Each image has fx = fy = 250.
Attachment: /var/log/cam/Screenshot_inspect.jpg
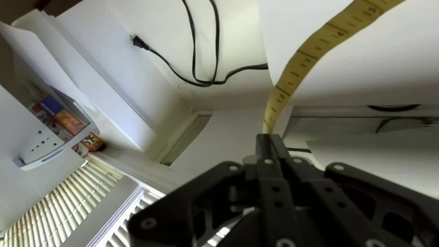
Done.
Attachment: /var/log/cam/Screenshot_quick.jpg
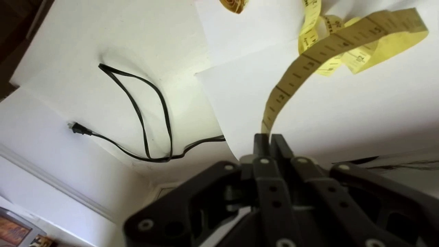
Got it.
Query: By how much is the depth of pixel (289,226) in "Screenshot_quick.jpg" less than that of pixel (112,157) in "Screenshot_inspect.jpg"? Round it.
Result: 0.82 metres
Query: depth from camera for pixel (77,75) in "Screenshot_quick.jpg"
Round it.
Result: approximately 0.48 metres
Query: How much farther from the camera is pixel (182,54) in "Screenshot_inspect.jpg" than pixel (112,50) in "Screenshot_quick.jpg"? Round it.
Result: 0.23 metres
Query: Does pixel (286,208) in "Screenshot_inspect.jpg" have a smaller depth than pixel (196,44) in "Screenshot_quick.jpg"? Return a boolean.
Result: true
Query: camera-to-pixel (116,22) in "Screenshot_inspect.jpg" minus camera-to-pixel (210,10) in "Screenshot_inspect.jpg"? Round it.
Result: approximately 0.20 metres
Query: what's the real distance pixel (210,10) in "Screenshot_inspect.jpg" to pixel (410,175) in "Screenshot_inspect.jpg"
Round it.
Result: approximately 0.47 metres
